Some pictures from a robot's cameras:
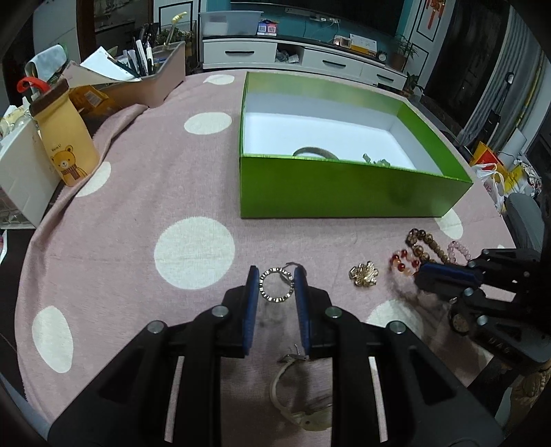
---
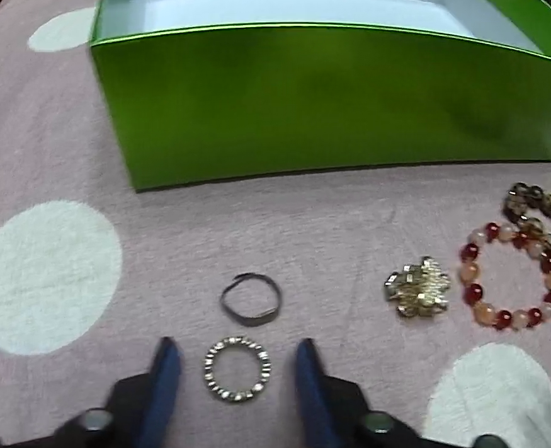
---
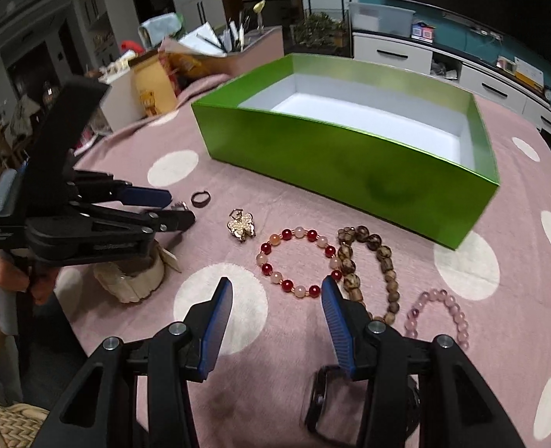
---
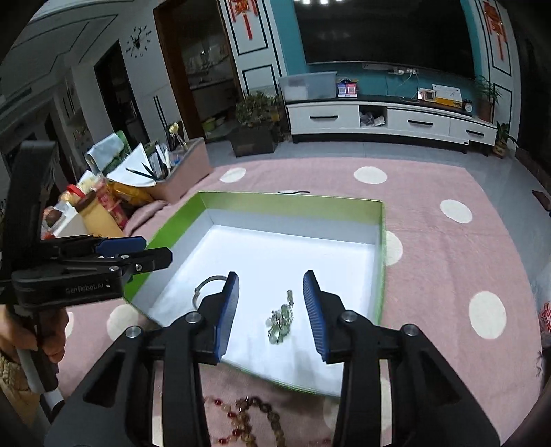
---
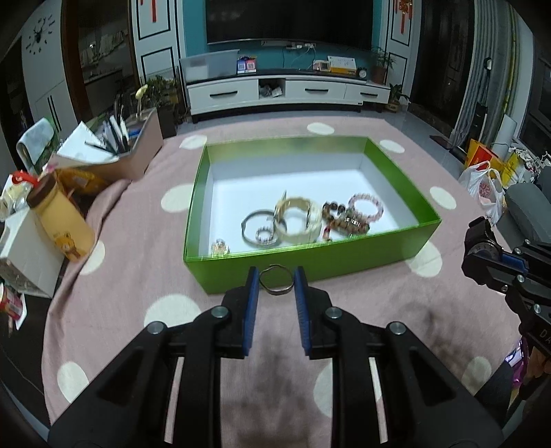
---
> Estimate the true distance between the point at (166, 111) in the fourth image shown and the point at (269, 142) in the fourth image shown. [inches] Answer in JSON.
{"answer_in": 65.6}
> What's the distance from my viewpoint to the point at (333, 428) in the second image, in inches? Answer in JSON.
{"answer_in": 3.1}
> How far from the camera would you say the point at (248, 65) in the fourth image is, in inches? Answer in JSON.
{"answer_in": 64.7}
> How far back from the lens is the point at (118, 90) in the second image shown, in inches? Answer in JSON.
{"answer_in": 4.4}
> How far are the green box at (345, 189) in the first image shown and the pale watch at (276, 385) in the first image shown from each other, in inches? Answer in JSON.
{"answer_in": 6.2}
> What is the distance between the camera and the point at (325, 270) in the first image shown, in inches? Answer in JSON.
{"answer_in": 6.8}
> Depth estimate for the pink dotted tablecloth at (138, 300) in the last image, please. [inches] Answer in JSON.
{"answer_in": 7.9}
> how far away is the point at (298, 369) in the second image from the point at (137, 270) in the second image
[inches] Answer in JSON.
{"answer_in": 2.7}
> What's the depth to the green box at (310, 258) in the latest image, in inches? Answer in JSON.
{"answer_in": 7.3}
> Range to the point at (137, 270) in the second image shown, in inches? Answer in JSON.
{"answer_in": 5.4}
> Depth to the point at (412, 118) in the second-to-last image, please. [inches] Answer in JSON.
{"answer_in": 50.1}
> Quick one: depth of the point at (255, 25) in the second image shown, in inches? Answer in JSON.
{"answer_in": 4.1}
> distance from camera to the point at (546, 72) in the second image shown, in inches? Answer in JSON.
{"answer_in": 5.3}
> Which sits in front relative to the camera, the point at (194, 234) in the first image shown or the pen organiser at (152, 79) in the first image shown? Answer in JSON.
{"answer": "point at (194, 234) in the first image shown"}
